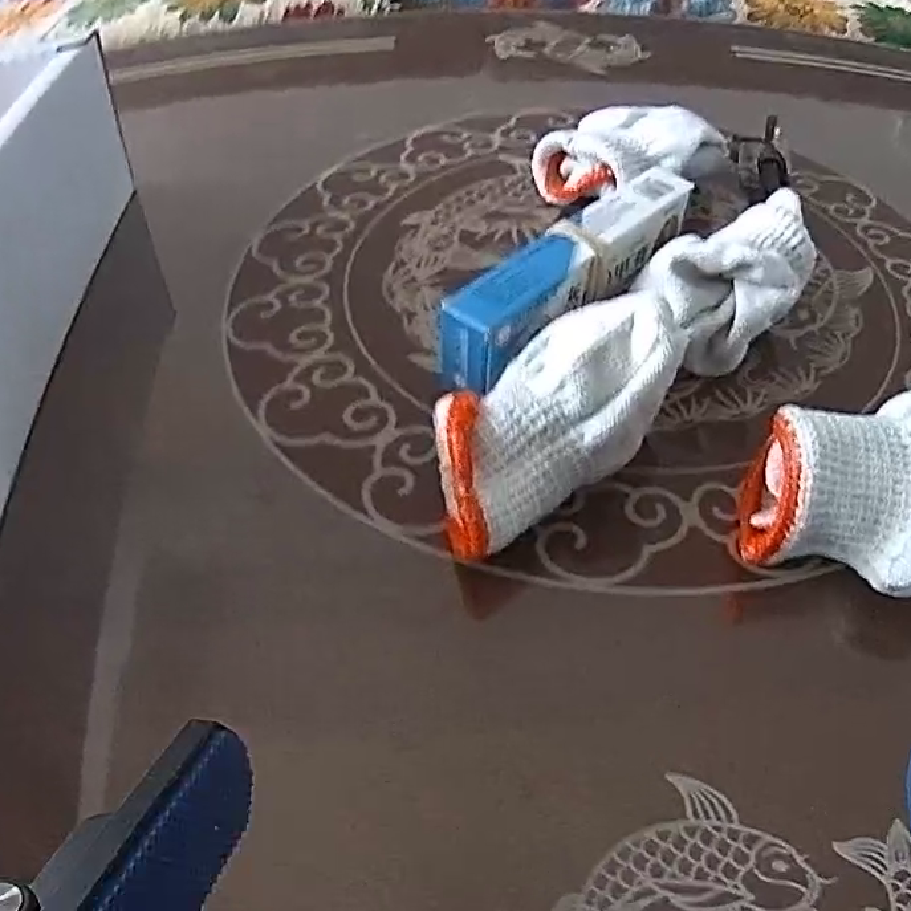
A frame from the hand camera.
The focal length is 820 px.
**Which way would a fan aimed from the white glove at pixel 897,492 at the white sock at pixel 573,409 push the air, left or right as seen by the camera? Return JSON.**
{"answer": "left"}

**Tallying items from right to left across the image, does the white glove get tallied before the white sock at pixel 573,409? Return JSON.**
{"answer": "yes"}

